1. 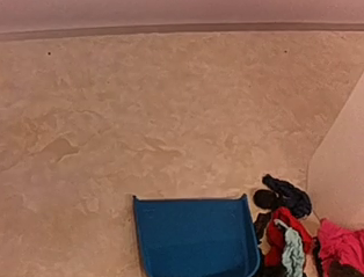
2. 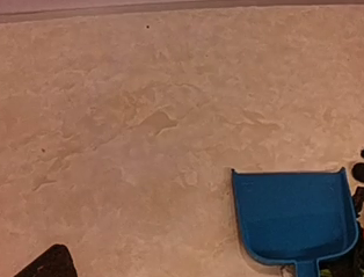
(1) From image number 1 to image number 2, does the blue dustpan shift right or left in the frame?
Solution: right
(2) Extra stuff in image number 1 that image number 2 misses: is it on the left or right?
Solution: right
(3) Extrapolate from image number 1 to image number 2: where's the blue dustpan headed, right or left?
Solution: right
